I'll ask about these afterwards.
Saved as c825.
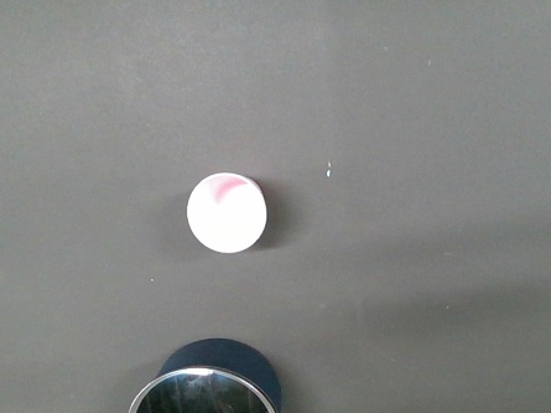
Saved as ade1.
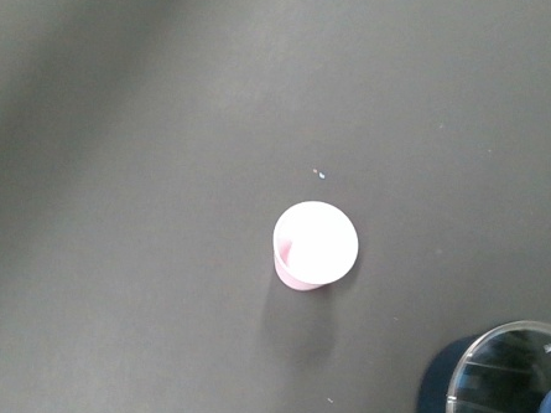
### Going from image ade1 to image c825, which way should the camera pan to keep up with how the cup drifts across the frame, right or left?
left

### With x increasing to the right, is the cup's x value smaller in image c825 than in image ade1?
yes

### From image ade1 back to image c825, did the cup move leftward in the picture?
yes

